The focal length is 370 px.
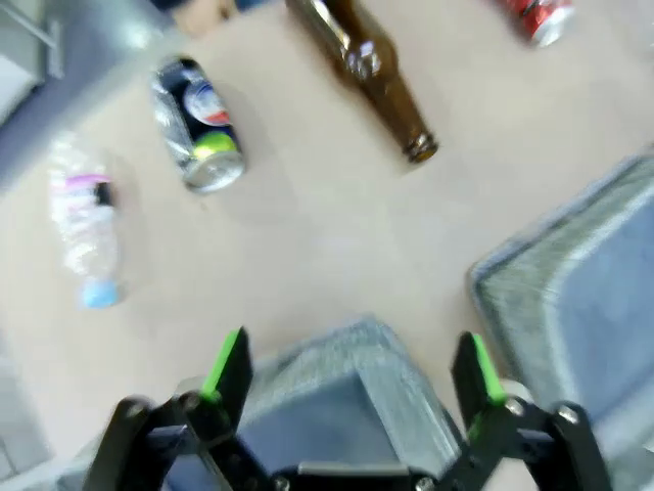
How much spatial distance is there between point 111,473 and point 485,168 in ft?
0.981

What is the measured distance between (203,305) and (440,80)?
276 millimetres

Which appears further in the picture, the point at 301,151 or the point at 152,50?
the point at 152,50

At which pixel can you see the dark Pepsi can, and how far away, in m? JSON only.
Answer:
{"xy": [200, 127], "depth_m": 0.260}

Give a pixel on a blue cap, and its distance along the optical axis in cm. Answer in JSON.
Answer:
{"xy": [100, 295], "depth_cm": 27.3}

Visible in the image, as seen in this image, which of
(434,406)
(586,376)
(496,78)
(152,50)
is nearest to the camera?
(434,406)

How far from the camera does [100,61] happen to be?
3.671 ft

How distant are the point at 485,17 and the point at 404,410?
1.151ft

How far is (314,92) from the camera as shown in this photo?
0.297m

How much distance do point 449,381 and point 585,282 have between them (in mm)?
139

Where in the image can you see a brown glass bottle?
(372, 77)

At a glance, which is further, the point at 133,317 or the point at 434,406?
the point at 133,317

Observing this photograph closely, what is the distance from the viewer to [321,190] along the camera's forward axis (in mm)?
289

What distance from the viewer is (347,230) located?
28.4 cm

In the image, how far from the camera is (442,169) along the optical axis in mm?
279

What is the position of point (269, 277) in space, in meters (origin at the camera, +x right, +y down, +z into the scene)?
(-0.045, 0.021, 0.289)

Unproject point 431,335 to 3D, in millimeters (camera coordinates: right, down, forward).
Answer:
(80, 64, 270)

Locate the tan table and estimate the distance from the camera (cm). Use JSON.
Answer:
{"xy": [307, 236], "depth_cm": 28.8}

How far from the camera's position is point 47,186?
1.079 feet

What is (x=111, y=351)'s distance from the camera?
11.88 inches

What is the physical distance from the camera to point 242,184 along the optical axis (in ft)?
0.977
